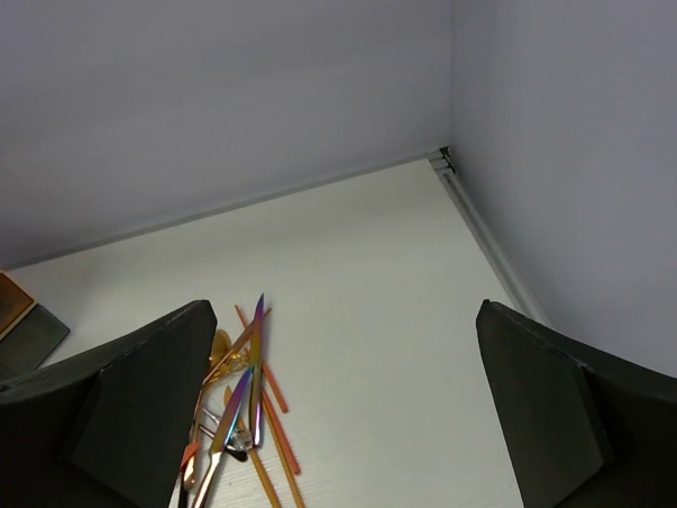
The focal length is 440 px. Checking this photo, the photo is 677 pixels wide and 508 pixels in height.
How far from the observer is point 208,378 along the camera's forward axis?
1.946 feet

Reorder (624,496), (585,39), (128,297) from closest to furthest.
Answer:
(624,496) < (585,39) < (128,297)

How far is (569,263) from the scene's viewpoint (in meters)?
0.526

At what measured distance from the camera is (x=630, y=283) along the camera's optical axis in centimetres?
42.5

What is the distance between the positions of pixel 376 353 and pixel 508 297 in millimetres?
198

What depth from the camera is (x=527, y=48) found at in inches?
19.49

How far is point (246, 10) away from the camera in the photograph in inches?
24.29

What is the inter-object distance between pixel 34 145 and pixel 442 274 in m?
0.671

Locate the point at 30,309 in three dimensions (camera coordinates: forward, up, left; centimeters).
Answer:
(62.6, -7.9, 43.7)

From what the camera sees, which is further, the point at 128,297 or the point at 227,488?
the point at 128,297

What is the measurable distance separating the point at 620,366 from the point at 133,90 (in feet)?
2.423

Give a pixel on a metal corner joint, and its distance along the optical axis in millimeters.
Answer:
[441, 156], 854 millimeters

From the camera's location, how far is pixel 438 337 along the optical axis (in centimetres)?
58.1

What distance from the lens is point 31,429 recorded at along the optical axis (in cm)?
6.6

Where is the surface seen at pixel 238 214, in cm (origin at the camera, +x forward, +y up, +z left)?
(81.8, 7.4, 18.4)

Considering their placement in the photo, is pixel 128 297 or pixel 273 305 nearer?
pixel 273 305

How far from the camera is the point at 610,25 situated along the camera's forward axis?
36.3 centimetres
